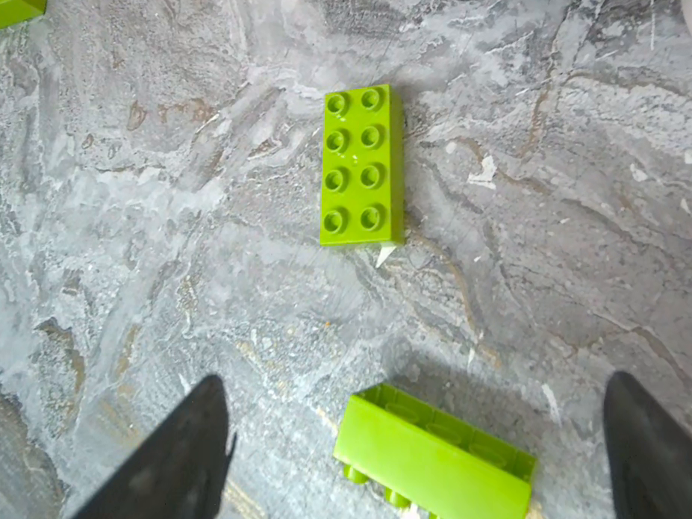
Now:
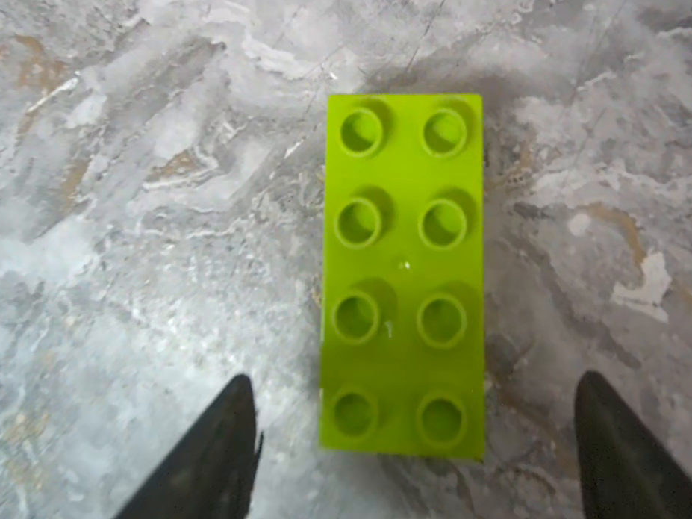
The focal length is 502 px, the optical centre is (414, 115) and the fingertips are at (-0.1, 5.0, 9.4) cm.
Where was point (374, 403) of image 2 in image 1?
[340, 216]
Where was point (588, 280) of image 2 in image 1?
[456, 174]
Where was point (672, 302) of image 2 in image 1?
[497, 179]
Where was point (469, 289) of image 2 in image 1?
[382, 164]
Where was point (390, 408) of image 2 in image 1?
[347, 217]
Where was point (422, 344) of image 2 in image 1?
[361, 188]
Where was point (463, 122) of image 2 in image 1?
[378, 94]
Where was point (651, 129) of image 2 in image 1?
[483, 97]
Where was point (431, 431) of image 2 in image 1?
[365, 224]
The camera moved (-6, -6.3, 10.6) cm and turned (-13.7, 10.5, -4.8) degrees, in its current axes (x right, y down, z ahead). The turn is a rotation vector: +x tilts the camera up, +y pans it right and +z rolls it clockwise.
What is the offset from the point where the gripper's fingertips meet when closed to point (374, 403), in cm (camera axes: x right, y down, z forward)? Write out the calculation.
Match in image 1: (340, 216)
Lens distortion: small
With the camera's turn undone = (340, 216) rotated by (13.7, -10.5, 4.8) degrees = (241, 86)
Shift in y = 86 - 403 = -317 px
Pixels from centre = 86 - 115 = -29 px
Depth = (focal length * move down - pixels from centre * move ahead) / shift = (502 * (-6.3) - (-29) * 10.6) / (-317) = (-3162.6 - (-307.4)) / (-317) = -2855.2 / (-317) = 9.0 cm
Right of the camera: about -0.7 cm
Down from the camera: about 4.8 cm
From the fingertips = (right, down, depth) - fingertips = (-0.7, 4.8, 9.0) - (-0.1, 5.0, 9.4) = (-0.6, -0.2, -0.4) cm
Would closing now pinch that exact spot? yes
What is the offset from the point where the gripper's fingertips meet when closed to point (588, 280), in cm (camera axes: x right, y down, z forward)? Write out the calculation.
Match in image 1: (456, 174)
Lens distortion: small
With the camera's turn undone = (456, 174) rotated by (13.7, -10.5, 4.8) degrees = (363, 53)
Shift in y = 53 - 280 = -227 px
Pixels from centre = 53 - 115 = -62 px
Depth = (focal length * move down - pixels from centre * move ahead) / shift = (502 * (-6.3) - (-62) * 10.6) / (-227) = (-3162.6 - (-657.2)) / (-227) = -2505.4 / (-227) = 11.0 cm
Right of the camera: about 3.8 cm
Down from the camera: about 3.4 cm
From the fingertips = (right, down, depth) - fingertips = (3.8, 3.4, 11.0) - (-0.1, 5.0, 9.4) = (3.9, -1.6, 1.6) cm
Would closing now pinch that exact spot? no
